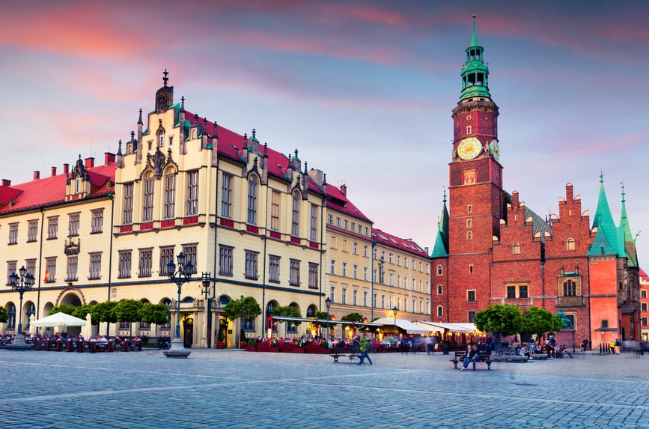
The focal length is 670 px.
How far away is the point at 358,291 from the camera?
245ft

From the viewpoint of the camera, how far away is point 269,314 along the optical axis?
57.5 metres

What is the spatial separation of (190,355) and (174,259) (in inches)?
665

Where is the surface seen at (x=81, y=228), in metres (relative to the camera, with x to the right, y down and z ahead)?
(-22.54, 1.32, 61.70)

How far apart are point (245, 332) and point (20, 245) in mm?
27897

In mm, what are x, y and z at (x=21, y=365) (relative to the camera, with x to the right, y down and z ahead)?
(-11154, 5563, 24343)

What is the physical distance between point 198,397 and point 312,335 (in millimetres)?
44113

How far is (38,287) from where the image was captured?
6401cm

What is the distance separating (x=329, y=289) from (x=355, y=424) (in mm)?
56990

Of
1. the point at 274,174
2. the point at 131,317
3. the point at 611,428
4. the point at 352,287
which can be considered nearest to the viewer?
the point at 611,428

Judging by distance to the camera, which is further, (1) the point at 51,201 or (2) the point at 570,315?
(2) the point at 570,315

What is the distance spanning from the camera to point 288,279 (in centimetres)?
6077

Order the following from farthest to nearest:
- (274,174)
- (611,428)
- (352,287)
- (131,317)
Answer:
(352,287)
(274,174)
(131,317)
(611,428)

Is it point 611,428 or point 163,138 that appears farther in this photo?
point 163,138

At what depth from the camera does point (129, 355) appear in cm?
3693

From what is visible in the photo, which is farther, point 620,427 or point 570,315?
point 570,315

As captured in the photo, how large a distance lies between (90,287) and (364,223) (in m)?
32.1

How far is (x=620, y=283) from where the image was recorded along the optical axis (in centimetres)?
7900

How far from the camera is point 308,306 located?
209 ft

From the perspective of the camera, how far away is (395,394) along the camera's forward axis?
1615 cm

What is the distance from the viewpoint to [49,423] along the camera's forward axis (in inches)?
400

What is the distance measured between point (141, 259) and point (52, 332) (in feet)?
39.7

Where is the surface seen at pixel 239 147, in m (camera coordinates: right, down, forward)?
(-7.59, -5.92, 59.29)
